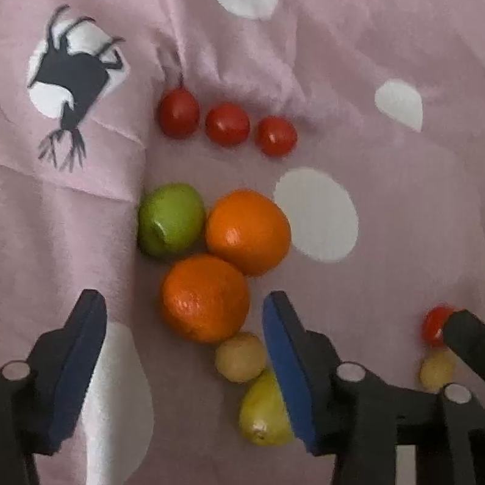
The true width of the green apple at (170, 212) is 3 centimetres.
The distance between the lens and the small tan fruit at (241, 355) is 16 centimetres.
